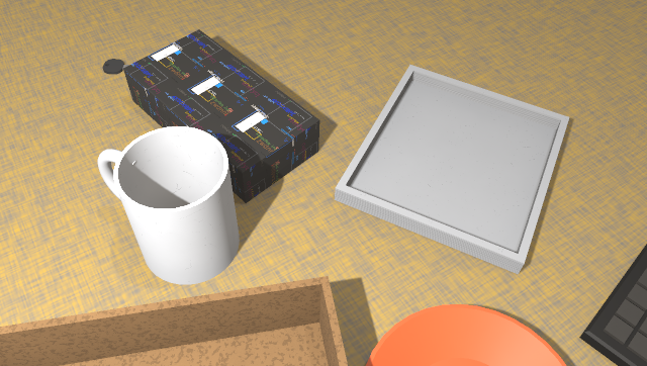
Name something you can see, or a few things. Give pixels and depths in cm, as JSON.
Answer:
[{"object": "key", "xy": [113, 66], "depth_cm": 62.4}, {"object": "box", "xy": [225, 109], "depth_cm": 53.1}, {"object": "tray", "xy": [457, 166], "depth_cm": 55.2}, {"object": "mug", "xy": [175, 182], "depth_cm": 48.6}]

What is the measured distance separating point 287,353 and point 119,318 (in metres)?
0.12

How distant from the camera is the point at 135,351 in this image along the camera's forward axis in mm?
428

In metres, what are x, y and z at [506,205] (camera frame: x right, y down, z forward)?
(0.164, 0.020, 0.525)

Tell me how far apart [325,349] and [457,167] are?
219mm

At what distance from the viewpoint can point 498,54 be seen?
0.66 m

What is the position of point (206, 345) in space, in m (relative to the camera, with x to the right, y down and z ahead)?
(-0.086, 0.120, 0.436)

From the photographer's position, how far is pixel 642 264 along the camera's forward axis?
478mm

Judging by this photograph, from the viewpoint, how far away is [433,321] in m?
0.44

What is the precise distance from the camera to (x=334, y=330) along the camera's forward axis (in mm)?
382

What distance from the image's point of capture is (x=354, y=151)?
564mm

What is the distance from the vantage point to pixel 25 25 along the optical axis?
0.67 metres

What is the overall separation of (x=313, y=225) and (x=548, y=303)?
201 mm

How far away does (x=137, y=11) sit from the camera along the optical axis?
69.0 centimetres
